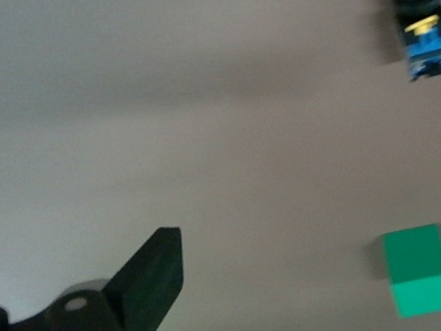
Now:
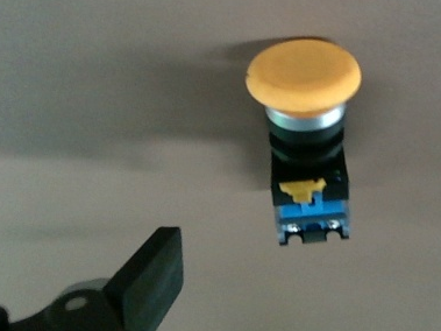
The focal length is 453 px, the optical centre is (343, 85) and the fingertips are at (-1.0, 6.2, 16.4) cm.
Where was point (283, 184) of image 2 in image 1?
[407, 27]
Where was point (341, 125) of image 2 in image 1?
out of view
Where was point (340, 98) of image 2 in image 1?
out of view
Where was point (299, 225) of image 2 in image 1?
[422, 63]
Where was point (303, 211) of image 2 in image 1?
[423, 48]
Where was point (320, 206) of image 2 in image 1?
[435, 42]
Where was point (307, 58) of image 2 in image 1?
out of view
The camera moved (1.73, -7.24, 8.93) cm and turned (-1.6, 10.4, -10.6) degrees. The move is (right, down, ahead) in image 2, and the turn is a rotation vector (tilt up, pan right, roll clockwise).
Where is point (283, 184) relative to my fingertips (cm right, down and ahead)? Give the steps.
In image 1: (407, 27)
Lens distortion: small
With the camera's turn undone = (407, 27) rotated by (1.6, -10.4, 10.6) degrees = (336, 20)
Shift in y = 20 - 184 = -164 px
Pixels from centre = 20 - 85 = -65 px
Depth = (focal length × move down - pixels from centre × move ahead) / shift = (453 × (-7.24) - (-65) × 8.93) / (-164) = (-3279.72 - (-580.45)) / (-164) = -2699.27 / (-164) = 16.5 cm
Right of the camera = (x - centre x) × depth / focal length = (283 - 343) × 16.5 / 453 = -2.2 cm
Down from the camera = (y - centre y) × depth / focal length = (184 - 85) × 16.5 / 453 = 3.6 cm
From the fingertips = (right, down, depth) - fingertips = (-2.2, 3.6, 16.5) - (-1.0, 6.2, 16.4) = (-1.2, -2.6, 0.1) cm
Between the fingers? no
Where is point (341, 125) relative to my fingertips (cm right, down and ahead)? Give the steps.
In image 1: out of view, so can't triangulate
Estimated depth ≈ 16.1 cm
Right of the camera = (x - centre x) × depth / focal length = (341 - 343) × 16.1 / 453 = -0.1 cm
Down from the camera = (y - centre y) × depth / focal length = (125 - 85) × 16.1 / 453 = 1.4 cm
From the fingertips = (right, down, depth) - fingertips = (-0.1, 1.4, 16.1) - (-1.0, 6.2, 16.4) = (0.9, -4.8, -0.3) cm
Between the fingers? no
